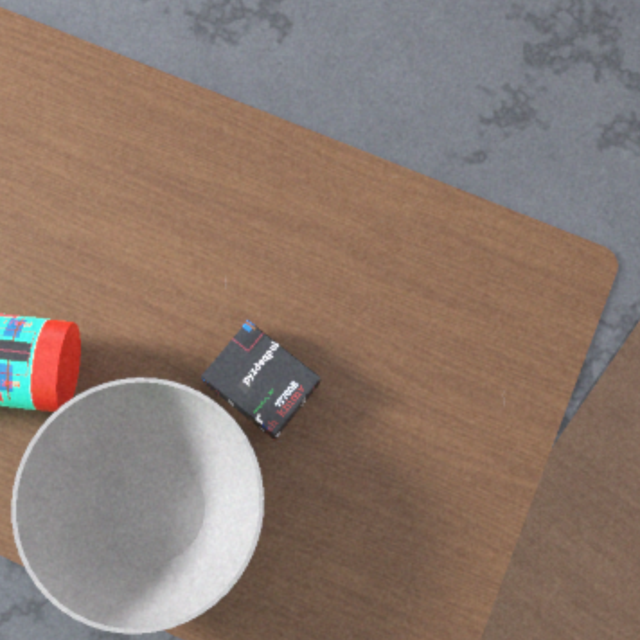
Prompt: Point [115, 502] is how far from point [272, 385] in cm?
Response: ~11.9 cm.

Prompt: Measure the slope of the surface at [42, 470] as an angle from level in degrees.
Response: ~63 degrees.

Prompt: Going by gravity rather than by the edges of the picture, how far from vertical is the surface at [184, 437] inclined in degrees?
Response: ~45 degrees.

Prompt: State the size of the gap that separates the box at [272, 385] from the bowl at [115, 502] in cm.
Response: ~1.9 cm.

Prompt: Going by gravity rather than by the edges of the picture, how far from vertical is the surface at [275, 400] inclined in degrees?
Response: ~90 degrees.

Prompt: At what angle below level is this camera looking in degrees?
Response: ~76 degrees.

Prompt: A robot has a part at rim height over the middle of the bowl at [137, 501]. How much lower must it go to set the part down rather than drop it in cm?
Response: ~5.1 cm.

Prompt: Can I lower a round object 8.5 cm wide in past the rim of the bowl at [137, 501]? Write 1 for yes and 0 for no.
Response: 1

